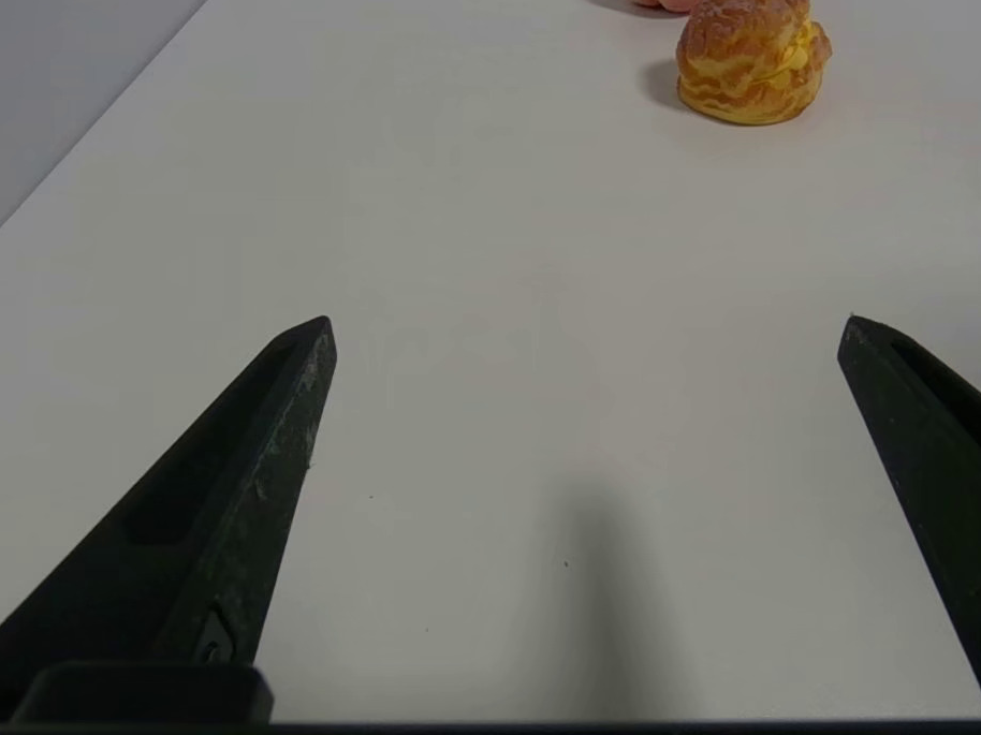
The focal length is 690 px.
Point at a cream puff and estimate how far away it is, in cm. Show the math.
Position in the image: (752, 49)
Edge pixels: (685, 28), (823, 74)
Span in the image = √((823 - 685)² + (74 - 28)²) = 145 px
True span ≈ 7.1 cm
Depth = focal length · true span / span in the image = 690 · 7.1 / 145 = 33.8 cm
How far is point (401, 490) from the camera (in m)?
0.207
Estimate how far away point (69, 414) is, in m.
0.233
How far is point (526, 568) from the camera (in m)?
0.189
